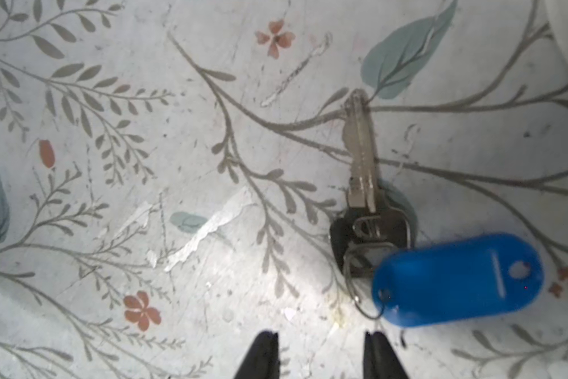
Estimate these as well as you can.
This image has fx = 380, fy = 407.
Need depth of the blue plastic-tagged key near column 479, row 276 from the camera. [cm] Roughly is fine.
About 11 cm.
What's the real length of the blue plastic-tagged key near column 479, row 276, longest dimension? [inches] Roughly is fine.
About 2 in.
